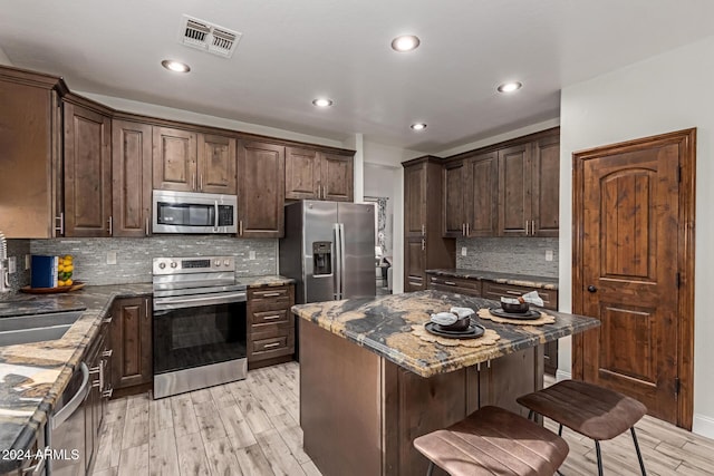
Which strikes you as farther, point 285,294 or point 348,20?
point 285,294

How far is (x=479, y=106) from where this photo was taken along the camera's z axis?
353 cm

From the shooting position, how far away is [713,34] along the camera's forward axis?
90.1 inches

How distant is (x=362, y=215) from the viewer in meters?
4.02

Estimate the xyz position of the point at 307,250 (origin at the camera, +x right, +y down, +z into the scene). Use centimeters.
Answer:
(-53, 13, 368)

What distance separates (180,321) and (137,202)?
117cm

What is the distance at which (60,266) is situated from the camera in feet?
9.46

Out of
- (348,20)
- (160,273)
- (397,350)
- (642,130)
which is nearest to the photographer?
(397,350)

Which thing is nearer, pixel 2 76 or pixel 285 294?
pixel 2 76

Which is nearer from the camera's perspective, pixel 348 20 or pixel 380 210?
pixel 348 20

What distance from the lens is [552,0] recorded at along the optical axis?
195 cm

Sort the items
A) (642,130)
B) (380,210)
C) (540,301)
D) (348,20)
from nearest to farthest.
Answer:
(540,301) < (348,20) < (642,130) < (380,210)

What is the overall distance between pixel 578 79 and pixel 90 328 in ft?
12.8

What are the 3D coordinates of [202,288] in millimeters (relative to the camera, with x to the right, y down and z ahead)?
(-1452, 472, 3271)

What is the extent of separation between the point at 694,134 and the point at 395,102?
2.27 metres

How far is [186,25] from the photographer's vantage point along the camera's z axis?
7.14ft

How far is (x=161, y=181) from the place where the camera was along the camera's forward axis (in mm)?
3307

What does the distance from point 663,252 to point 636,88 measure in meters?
1.26

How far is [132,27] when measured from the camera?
7.18 feet

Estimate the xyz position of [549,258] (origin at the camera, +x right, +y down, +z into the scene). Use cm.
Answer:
(218, 23, 395)

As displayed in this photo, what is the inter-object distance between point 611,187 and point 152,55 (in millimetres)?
3661

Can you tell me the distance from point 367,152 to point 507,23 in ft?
9.48

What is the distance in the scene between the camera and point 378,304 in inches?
86.0
